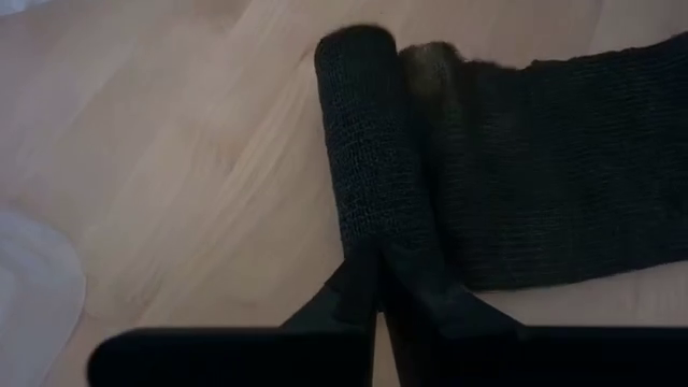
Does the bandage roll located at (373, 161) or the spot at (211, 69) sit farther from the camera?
the spot at (211, 69)
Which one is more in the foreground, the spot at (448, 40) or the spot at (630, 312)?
the spot at (630, 312)
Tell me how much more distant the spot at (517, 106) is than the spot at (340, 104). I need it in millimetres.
~21 mm
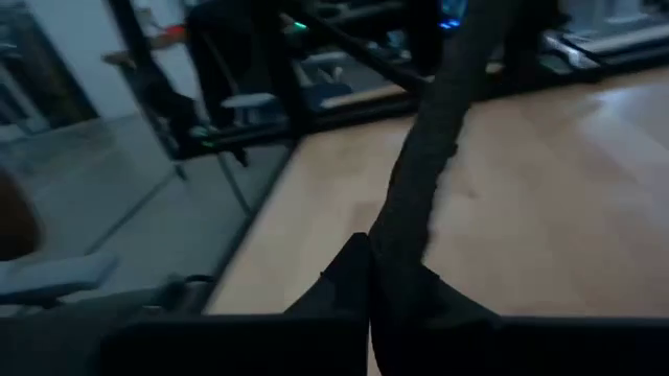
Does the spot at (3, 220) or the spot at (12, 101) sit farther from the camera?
the spot at (12, 101)
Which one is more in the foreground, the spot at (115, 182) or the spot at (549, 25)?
the spot at (549, 25)
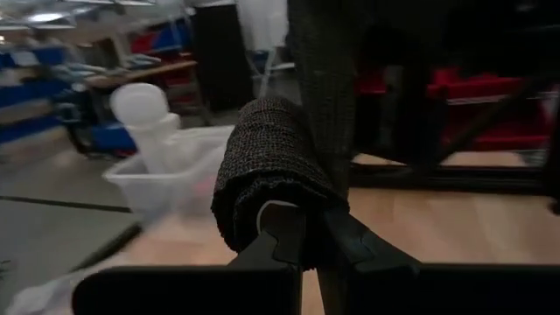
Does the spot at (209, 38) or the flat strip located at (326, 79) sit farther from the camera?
the spot at (209, 38)
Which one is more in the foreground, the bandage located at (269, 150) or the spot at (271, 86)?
the bandage located at (269, 150)
